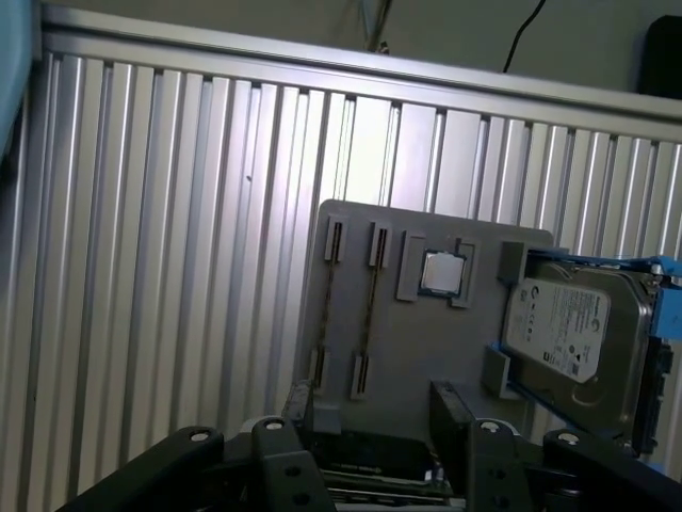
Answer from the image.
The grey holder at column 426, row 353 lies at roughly 0.364 m from the camera.
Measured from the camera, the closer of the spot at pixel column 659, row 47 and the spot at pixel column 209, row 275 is the spot at pixel column 209, row 275.
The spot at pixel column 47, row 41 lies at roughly 0.335 m from the camera.
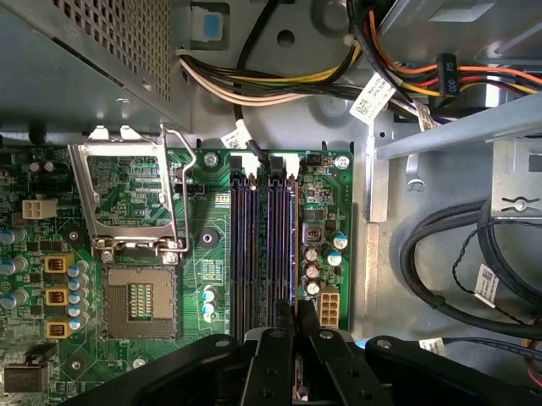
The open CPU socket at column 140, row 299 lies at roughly 0.187 m from the camera.
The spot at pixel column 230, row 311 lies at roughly 0.183 m from the camera.
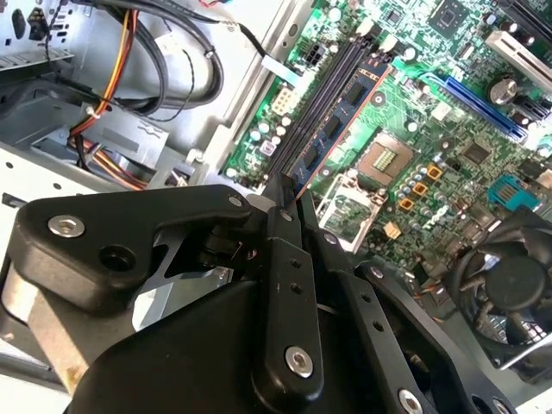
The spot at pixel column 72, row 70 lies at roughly 0.264 m from the camera.
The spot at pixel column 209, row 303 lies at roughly 0.076 m from the camera.
